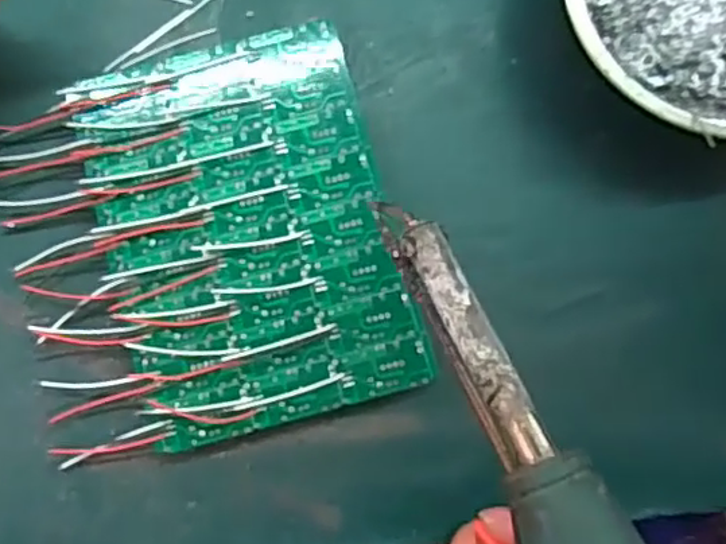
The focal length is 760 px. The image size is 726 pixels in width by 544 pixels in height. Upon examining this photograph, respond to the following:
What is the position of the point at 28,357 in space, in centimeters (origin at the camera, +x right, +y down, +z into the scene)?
(-13.6, 3.5, 28.9)

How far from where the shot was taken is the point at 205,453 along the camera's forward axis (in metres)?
0.30

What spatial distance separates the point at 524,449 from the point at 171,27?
21.4 centimetres

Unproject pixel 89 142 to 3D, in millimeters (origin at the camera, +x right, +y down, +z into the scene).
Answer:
(-110, -53, 290)

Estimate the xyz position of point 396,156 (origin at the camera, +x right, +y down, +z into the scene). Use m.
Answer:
(0.012, -0.049, 0.330)

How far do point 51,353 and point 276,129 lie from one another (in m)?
0.13

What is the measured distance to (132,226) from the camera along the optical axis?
0.29 meters

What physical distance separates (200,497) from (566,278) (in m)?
0.17

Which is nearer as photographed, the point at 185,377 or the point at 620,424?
the point at 185,377

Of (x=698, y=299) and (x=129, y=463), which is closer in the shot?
(x=129, y=463)

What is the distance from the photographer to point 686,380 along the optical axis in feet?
1.12

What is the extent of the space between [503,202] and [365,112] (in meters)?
0.07

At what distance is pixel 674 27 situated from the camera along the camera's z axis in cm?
34.7

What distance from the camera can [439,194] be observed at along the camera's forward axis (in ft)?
1.09

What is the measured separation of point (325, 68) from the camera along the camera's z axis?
31.1cm

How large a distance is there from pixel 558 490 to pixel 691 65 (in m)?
0.20

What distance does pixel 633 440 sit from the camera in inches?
13.07

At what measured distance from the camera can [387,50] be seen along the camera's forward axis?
13.06 inches

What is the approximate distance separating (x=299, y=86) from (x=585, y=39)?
0.357 feet

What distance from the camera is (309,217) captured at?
0.30 meters

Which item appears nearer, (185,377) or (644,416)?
(185,377)
